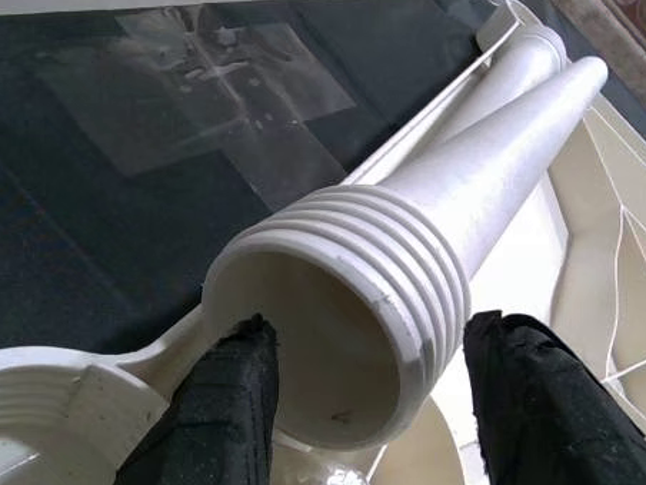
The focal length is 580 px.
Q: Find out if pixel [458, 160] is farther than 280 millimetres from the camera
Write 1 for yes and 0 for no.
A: 0
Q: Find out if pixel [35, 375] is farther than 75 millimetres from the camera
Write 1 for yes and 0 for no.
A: 1
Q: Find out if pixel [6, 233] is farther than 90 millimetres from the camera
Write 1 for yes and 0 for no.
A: 1
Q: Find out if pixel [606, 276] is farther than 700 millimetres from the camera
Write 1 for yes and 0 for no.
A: 0
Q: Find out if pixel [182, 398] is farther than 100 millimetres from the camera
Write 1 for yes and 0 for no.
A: 0
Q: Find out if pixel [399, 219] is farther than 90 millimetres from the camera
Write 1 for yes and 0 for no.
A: 1
